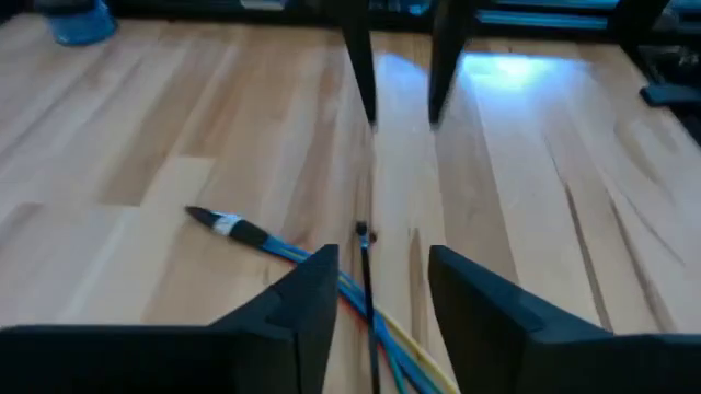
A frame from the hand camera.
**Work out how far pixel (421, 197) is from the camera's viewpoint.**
Roughly 0.270 m.

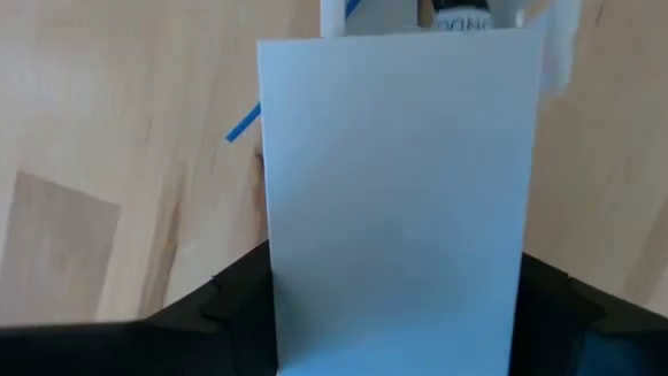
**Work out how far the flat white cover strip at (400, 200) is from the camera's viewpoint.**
Roughly 0.071 m.

